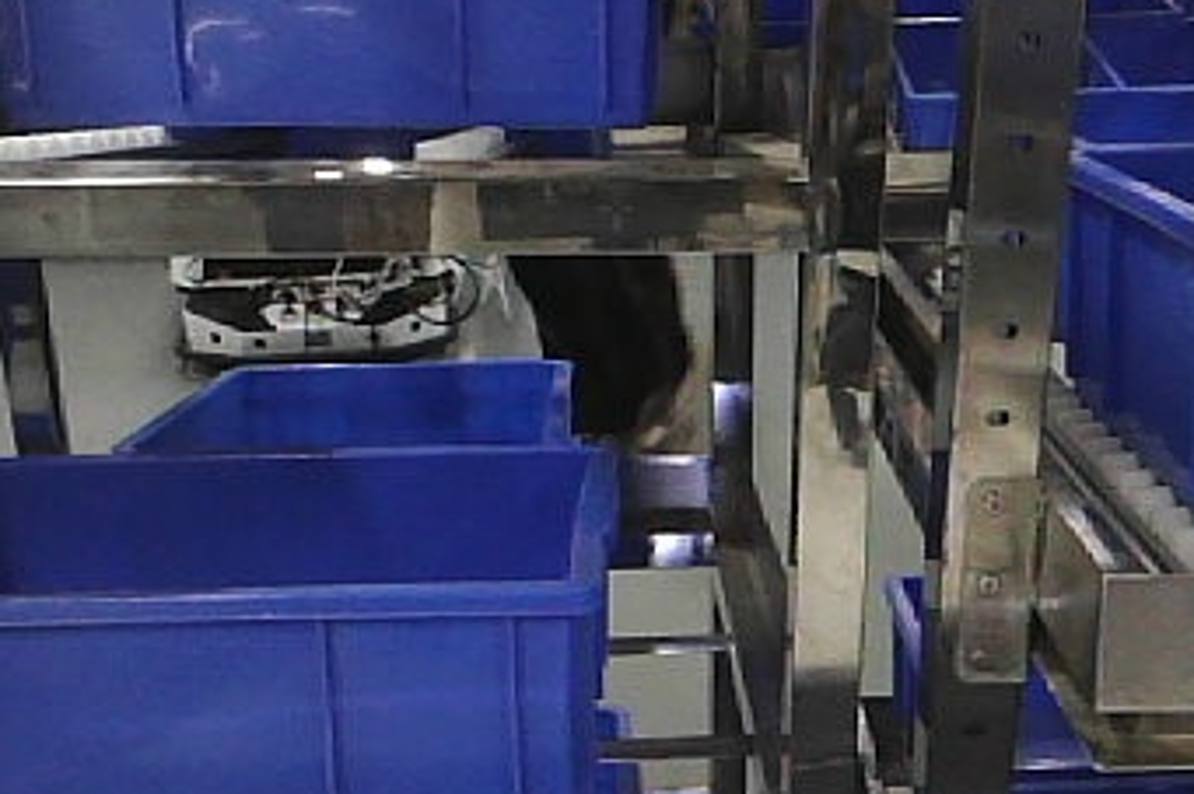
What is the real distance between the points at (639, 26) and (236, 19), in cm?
27.6
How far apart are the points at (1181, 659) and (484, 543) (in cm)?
57.1
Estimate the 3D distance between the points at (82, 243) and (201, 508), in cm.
44.1
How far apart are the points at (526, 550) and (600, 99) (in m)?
0.325
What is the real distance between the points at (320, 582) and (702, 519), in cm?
54.8
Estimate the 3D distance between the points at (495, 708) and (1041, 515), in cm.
31.3
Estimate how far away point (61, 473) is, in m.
1.231
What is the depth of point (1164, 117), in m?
1.685
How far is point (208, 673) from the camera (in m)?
0.920
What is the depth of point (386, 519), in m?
1.226
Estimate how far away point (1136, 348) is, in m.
1.073
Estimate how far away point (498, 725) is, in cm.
93.8
